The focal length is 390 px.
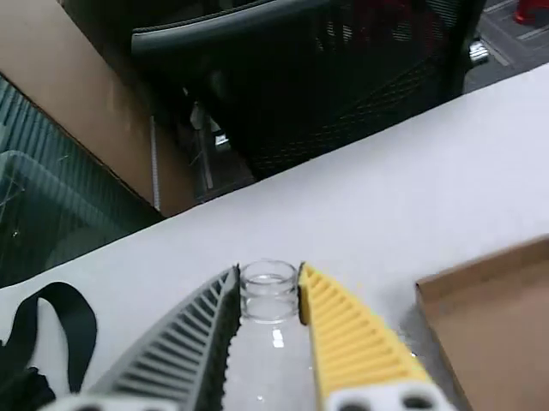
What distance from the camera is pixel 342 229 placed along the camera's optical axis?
45.6 cm

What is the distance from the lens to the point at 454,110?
48.8cm

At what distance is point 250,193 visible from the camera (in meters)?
0.535

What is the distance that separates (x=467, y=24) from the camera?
60.5 cm

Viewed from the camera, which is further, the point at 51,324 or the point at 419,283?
the point at 51,324

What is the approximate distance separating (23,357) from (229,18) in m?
0.512

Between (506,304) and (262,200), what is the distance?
0.301m

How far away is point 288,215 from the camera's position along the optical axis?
493 mm

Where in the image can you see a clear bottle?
[268, 298]

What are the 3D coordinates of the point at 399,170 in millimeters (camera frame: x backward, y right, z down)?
(-471, 149, -43)

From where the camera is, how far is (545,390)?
1.006 ft

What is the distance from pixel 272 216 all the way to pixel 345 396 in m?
0.429

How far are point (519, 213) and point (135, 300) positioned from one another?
1.510 feet

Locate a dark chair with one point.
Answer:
(343,77)

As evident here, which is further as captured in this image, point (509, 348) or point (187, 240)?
point (187, 240)

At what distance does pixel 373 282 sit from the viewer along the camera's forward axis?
1.342 ft

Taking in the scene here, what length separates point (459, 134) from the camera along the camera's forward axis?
0.467m

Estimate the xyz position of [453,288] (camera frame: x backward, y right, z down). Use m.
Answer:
(-0.367, 0.167, 0.078)
